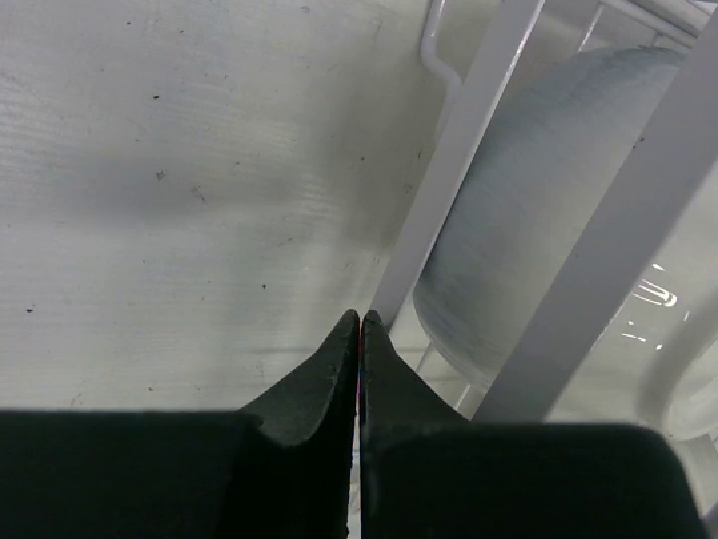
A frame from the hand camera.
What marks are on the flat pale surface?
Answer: It has small dark specks and scuffs scattered over it.
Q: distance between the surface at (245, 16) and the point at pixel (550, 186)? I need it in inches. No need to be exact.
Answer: 4 inches.
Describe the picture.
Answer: A black gripper points at a pale rack holding smooth, rounded whitish dishware, beside a scuffed pale surface.
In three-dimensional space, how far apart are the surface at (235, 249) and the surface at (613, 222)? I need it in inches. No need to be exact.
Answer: 5 inches.
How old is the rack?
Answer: Can't tell from the photo.
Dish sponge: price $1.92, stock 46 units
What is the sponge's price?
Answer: The dish sponge costs $1.92.
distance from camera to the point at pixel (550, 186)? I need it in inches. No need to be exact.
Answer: 5 inches.
